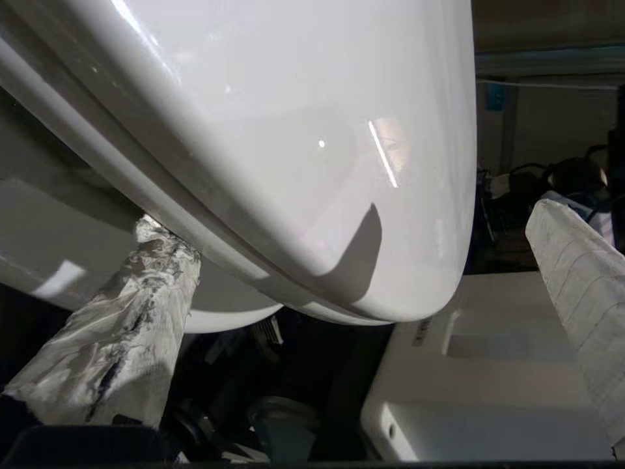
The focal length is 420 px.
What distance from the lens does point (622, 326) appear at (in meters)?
0.082

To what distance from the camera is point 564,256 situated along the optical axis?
0.353 feet

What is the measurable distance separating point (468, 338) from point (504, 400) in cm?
6.3

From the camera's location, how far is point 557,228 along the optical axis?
0.369 feet

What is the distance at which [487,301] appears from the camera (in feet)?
1.233

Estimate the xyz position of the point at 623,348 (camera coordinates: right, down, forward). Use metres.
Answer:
(0.062, 0.023, 0.081)

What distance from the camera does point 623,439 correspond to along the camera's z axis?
79mm

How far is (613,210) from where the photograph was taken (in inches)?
21.99

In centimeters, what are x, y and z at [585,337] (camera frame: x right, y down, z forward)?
(6.4, 2.4, 9.5)

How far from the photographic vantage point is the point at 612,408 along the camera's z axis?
83mm

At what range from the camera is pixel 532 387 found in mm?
299

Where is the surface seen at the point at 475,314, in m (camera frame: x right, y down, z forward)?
(0.147, 0.072, 0.371)

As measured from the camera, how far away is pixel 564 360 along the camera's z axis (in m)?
0.305
